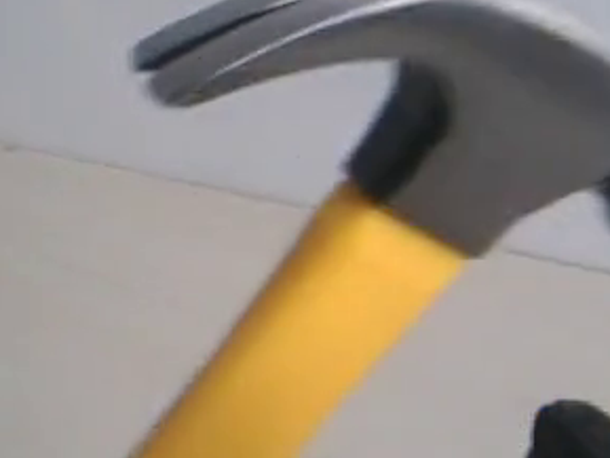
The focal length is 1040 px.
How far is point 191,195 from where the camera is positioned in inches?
27.81

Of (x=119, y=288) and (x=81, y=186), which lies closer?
(x=119, y=288)

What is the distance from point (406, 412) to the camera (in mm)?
508

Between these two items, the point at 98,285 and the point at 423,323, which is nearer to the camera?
the point at 423,323

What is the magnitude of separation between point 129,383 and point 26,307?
121 mm

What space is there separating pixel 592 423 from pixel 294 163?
51.3cm

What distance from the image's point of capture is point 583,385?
19.52 inches

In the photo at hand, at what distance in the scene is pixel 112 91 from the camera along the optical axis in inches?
26.66

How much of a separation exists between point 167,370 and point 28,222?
22.0 centimetres

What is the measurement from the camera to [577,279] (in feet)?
1.798

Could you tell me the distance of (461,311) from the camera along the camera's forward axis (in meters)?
0.553

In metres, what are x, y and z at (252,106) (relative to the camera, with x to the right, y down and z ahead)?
(-0.031, -0.072, 0.606)

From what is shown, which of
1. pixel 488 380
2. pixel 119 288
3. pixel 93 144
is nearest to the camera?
pixel 488 380

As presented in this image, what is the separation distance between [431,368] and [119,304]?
20.7cm

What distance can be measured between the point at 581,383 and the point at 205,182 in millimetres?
291

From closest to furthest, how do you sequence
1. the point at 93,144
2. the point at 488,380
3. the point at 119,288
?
the point at 488,380 < the point at 119,288 < the point at 93,144

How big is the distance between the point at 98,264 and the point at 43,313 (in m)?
0.049

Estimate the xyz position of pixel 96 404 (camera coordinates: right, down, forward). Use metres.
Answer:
(-0.114, 0.096, 0.567)

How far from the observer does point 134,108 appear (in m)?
0.676

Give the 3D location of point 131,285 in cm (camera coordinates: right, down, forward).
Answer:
(-10.8, 3.6, 64.5)

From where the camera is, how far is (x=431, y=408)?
1.663ft

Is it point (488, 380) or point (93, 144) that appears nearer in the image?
point (488, 380)

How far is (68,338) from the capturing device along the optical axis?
620 millimetres
